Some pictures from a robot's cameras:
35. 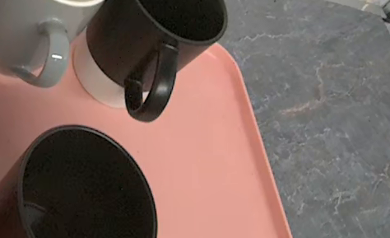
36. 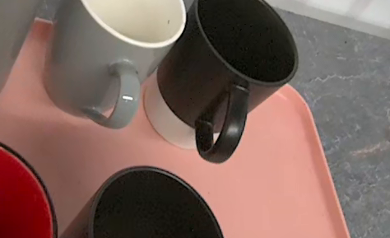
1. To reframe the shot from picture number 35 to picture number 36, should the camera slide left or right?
left
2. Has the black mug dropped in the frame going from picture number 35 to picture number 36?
yes
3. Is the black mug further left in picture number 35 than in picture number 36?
yes
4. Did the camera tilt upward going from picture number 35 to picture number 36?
yes
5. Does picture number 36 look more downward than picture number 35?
no
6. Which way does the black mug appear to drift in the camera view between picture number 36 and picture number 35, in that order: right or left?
left
